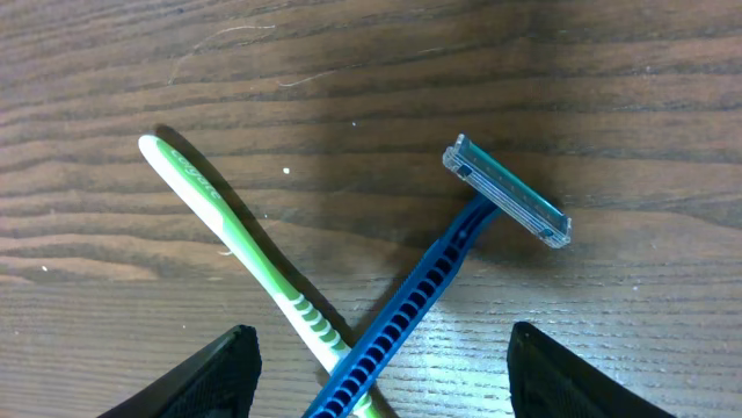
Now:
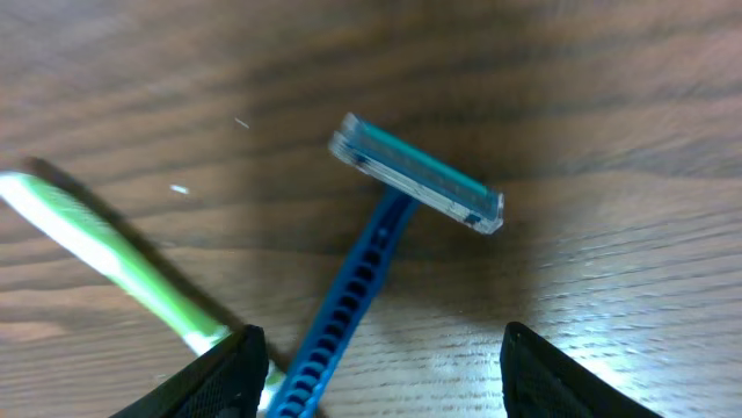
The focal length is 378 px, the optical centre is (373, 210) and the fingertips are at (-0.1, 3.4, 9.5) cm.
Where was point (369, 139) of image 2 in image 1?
[472, 154]
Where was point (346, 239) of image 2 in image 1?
[426, 235]
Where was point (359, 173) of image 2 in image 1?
[457, 180]
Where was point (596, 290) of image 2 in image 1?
[638, 312]
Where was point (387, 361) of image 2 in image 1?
[442, 347]
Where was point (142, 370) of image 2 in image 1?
[217, 322]
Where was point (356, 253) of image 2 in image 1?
[438, 248]
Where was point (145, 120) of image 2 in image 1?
[267, 106]
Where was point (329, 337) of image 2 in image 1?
[395, 325]
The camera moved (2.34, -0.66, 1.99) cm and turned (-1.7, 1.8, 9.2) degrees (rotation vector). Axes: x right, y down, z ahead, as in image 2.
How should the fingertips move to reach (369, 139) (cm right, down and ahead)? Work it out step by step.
Same point in image 1: (472, 154)
Lens distortion: small
Corrected for the turn = (472, 154) rotated by (1.7, -1.8, -9.2) degrees = (449, 129)
Disparity in x = 449 - 369 = 80 px
Pixels from centre = 449 - 373 = 76 px
Depth = (focal length × move right - pixels from centre × move ahead) / disparity = (378 × 2.34 - 76 × 1.99) / 80 = (884.52 - 151.24) / 80 = 733.28 / 80 = 9.2 cm
Right of the camera = (x - centre x) × depth / focal length = (369 - 373) × 9.2 / 378 = -0.1 cm
Down from the camera = (y - centre y) × depth / focal length = (139 - 210) × 9.2 / 378 = -1.7 cm
From the fingertips = (right, down, depth) - fingertips = (-0.1, -1.7, 9.2) - (-0.1, 3.4, 9.5) = (0.0, -5.1, -0.3) cm
Between the fingers? no
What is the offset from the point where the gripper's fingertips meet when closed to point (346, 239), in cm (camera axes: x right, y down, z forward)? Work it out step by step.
Same point in image 1: (426, 235)
Lens distortion: small
Corrected for the turn = (426, 235) rotated by (1.7, -1.8, -9.2) degrees = (416, 216)
Disparity in x = 416 - 346 = 70 px
Pixels from centre = 416 - 373 = 43 px
Depth = (focal length × move right - pixels from centre × move ahead) / disparity = (378 × 2.34 - 43 × 1.99) / 70 = (884.52 - 85.57) / 70 = 798.95 / 70 = 11.4 cm
Right of the camera = (x - centre x) × depth / focal length = (346 - 373) × 11.4 / 378 = -0.8 cm
Down from the camera = (y - centre y) × depth / focal length = (239 - 210) × 11.4 / 378 = 0.9 cm
From the fingertips = (right, down, depth) - fingertips = (-0.8, 0.9, 11.4) - (-0.1, 3.4, 9.5) = (-0.7, -2.5, 1.9) cm
Between the fingers? no
